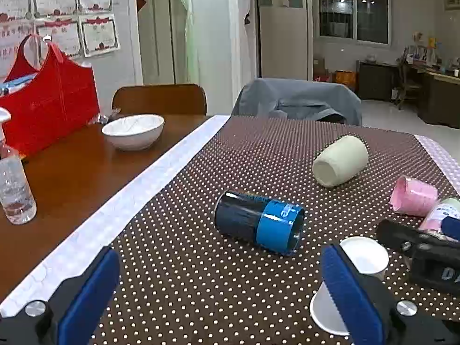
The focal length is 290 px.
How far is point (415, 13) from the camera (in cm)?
351.1
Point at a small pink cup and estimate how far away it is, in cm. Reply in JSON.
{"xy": [413, 197], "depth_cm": 38.4}
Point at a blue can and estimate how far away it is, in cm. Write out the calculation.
Location: (267, 222)
Edges: (253, 244), (264, 197)
Apparent size = sqrt((264 - 253)^2 + (244 - 197)^2) = 48 px
Real size ≈ 6.2 cm
Depth = focal length * real size / apparent size = 290 * 6.2 / 48 = 37.5 cm
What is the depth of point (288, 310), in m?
0.282
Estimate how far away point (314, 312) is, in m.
0.272
